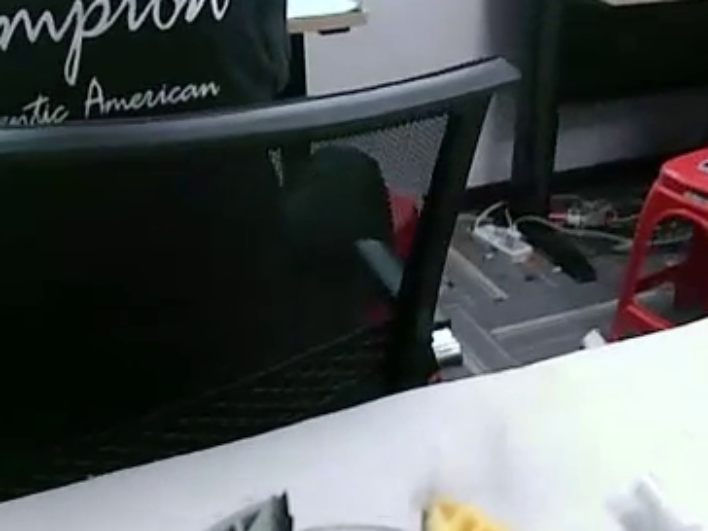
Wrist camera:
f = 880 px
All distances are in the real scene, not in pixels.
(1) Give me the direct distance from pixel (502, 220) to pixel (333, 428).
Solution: ~5.8ft
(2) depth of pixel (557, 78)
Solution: ~6.9ft
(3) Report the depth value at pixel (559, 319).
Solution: ~6.0ft
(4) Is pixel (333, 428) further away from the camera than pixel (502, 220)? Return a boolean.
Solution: false
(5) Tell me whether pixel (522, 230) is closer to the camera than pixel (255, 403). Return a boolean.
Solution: false
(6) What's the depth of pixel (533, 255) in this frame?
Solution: ~6.8ft
